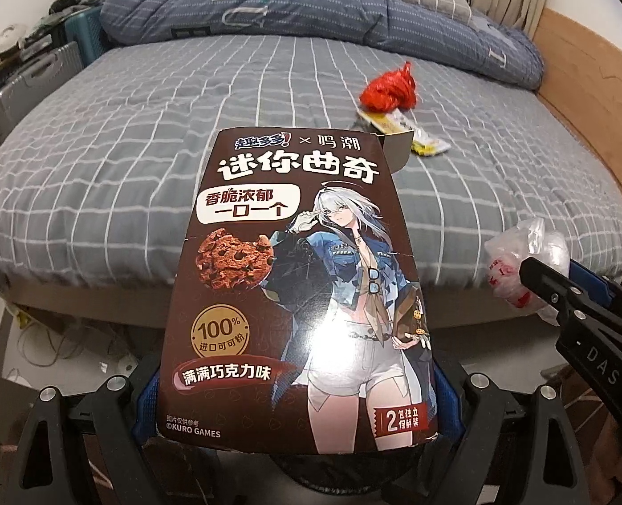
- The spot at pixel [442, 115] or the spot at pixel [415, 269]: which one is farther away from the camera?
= spot at pixel [442, 115]
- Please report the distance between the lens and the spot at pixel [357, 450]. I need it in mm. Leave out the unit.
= 61
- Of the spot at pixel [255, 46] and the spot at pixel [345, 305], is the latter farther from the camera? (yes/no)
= no
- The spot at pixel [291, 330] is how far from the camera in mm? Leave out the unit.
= 80
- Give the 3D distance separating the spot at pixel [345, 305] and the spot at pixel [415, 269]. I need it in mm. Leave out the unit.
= 31
